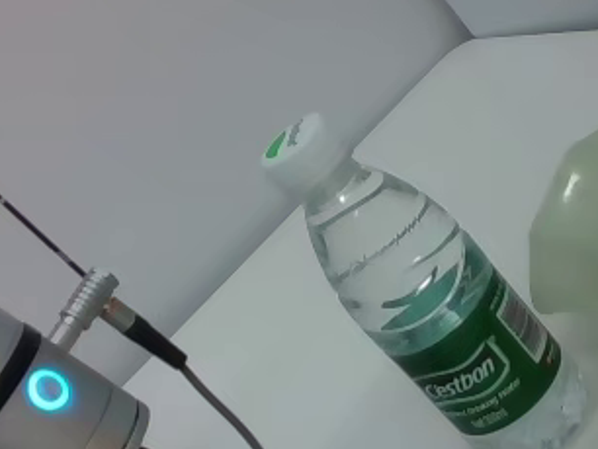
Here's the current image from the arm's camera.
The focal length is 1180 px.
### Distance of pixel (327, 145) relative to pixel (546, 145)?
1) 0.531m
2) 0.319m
2

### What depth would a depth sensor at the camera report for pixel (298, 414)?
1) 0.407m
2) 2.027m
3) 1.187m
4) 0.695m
4

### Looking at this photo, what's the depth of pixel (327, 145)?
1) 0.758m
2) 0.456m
2

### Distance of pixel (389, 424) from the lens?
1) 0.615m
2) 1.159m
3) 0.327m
1

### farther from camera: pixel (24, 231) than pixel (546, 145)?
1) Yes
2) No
1

